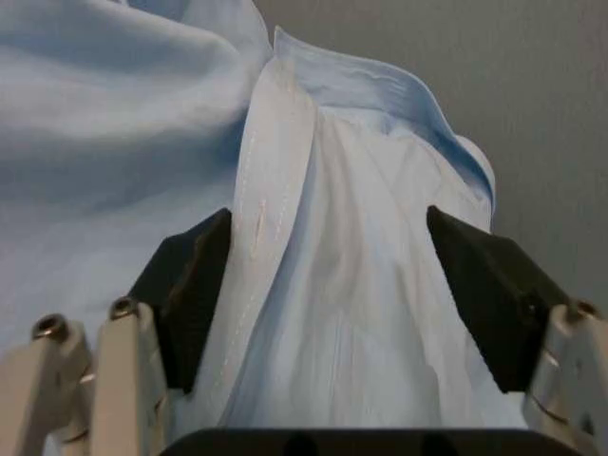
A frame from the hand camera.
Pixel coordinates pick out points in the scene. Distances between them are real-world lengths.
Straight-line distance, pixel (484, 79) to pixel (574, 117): 0.09 m.
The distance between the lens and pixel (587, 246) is 0.34 m.
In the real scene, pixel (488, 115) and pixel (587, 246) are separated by 0.16 m, point to point.
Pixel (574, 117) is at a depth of 0.30 m.
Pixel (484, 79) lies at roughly 0.32 m from the camera.
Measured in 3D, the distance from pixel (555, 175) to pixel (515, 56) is 0.11 m.
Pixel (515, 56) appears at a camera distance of 0.30 m.
